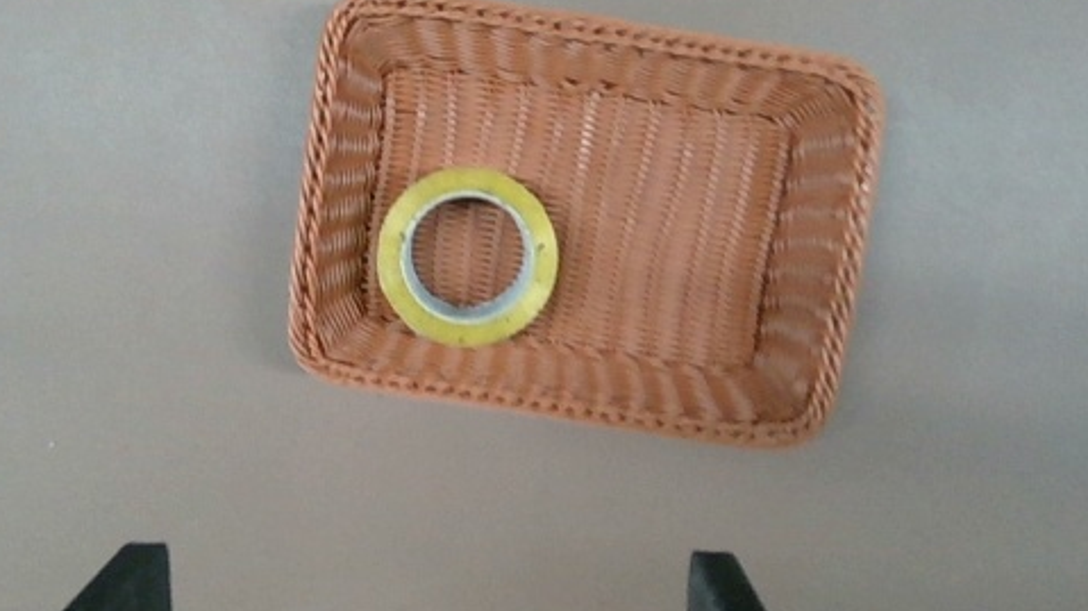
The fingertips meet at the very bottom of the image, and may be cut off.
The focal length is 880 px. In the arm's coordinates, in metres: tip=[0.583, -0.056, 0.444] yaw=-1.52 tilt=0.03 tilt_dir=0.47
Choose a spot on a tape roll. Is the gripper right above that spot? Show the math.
Tape roll: at (466, 325)
Where the gripper would land: (478, 324)
Offset right in the picture ≈ -0.007 m
Offset up in the picture ≈ -0.001 m
Picture right, in the arm's axes = (cos(yaw), sin(yaw)) = (cos(-1.52), sin(-1.52)) = (0.051, -0.999)
Picture up, in the arm's axes = (-sin(yaw), cos(yaw)) = (0.999, 0.051)
Move = offset right · picture right + offset up · picture up = -0.007 · (0.051, -0.999) + (-0.001) · (0.999, 0.051) = (-0.001, 0.007) m
Target = tip + move = (0.583, -0.056) + (-0.001, 0.007) = (0.582, -0.049) m
Length of the move = √((-0.001)² + 0.007²) = 0.007 m
Lined up (within 0.02 m)? 0.007 < 0.02, so yes
